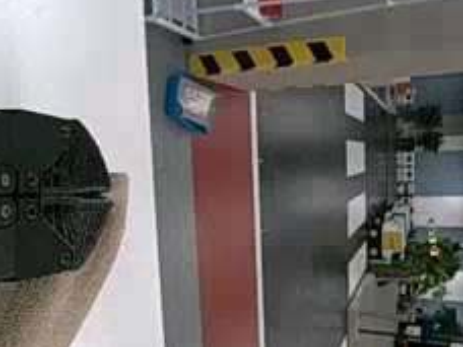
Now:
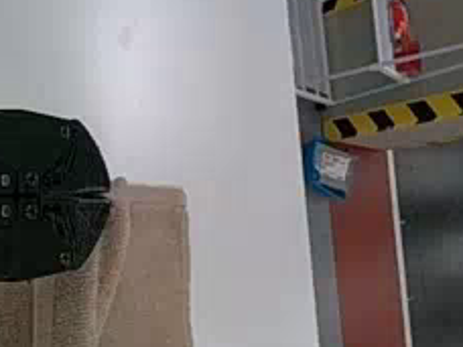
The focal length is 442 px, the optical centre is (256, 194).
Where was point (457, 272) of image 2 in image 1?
[307, 210]
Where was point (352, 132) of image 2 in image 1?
[216, 70]
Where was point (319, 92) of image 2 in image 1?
[186, 25]
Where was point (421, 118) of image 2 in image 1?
[280, 62]
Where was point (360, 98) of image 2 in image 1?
[225, 36]
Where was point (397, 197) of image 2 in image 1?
[256, 138]
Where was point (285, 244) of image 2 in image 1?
[127, 156]
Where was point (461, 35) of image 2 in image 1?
out of view
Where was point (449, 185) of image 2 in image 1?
[306, 130]
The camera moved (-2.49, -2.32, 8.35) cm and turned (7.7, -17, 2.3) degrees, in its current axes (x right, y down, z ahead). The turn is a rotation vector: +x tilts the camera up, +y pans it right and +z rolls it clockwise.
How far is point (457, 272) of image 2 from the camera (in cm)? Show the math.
Same point in image 1: (307, 210)
Lens distortion: small
Without the rotation = (307, 210) rotated by (-7.7, 17, -2.3) degrees = (453, 269)
Parallax in x = 453 − 457 = -4 px, too small to triangulate
Depth by eye ≈ 393.1 cm
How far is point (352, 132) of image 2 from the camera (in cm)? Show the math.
Same point in image 1: (216, 70)
Lens distortion: small
Without the rotation = (216, 70) rotated by (-7.7, 17, -2.3) degrees = (344, 130)
Parallax in x = 344 − 352 = -8 px, too small to triangulate
Depth by eye ≈ 215.5 cm
